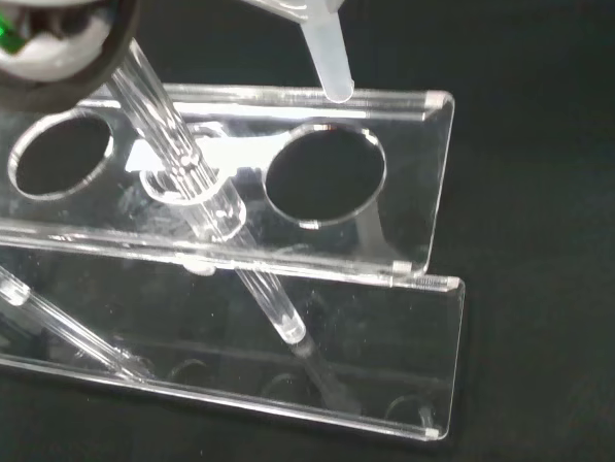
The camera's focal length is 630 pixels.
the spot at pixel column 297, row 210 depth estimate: 8.6 inches
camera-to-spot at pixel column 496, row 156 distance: 16.7 inches
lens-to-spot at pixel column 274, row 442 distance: 14.2 inches
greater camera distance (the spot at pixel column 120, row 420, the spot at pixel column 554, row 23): the spot at pixel column 554, row 23
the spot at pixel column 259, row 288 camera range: 12.8 inches
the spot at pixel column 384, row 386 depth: 14.2 inches
